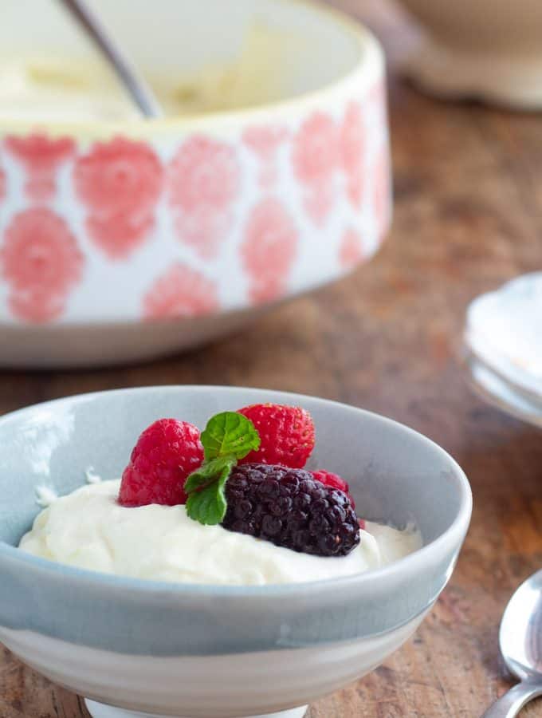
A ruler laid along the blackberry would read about 3.0cm.
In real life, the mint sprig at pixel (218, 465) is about 2.5cm long.
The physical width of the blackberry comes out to 1.7cm.
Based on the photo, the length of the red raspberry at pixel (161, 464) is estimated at 2.2cm.
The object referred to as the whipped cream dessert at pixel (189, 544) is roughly 8.3cm long.
